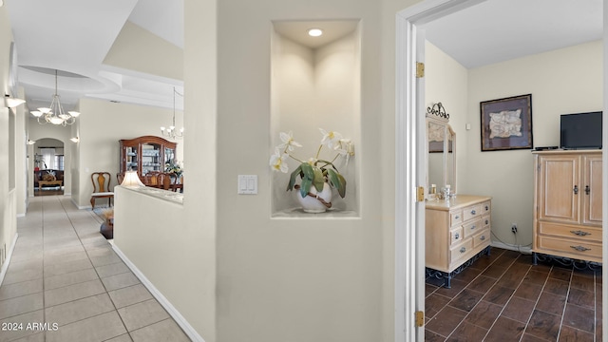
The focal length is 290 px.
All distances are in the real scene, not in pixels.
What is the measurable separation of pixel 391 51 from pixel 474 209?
2.64m

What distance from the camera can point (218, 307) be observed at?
1.71 metres

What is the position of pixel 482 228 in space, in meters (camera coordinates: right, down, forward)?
(2.21, 0.71, 3.66)

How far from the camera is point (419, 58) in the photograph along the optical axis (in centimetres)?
164

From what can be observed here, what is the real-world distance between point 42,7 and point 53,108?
7.14m

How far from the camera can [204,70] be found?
69.9 inches

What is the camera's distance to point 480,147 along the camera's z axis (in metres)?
4.34

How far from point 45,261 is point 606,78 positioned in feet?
16.2

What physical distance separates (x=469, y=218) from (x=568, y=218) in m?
1.16

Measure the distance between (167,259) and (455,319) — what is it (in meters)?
2.28

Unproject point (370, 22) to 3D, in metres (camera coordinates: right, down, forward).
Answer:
(0.38, -0.83, 1.65)

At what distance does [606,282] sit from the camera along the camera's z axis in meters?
1.03

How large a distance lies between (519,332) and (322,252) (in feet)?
5.41

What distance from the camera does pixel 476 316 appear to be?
2312 mm

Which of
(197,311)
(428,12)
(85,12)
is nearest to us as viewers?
(428,12)

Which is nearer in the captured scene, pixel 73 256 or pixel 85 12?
pixel 85 12

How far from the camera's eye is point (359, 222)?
165 centimetres

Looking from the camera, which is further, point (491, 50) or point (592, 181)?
point (491, 50)

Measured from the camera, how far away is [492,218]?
4.29 meters

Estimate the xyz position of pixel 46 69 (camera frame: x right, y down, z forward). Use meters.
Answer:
(-4.91, -1.93, 5.61)

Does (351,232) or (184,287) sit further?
(184,287)

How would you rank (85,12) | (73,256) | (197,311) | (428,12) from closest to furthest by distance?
(428,12)
(197,311)
(85,12)
(73,256)

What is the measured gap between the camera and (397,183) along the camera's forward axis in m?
1.57
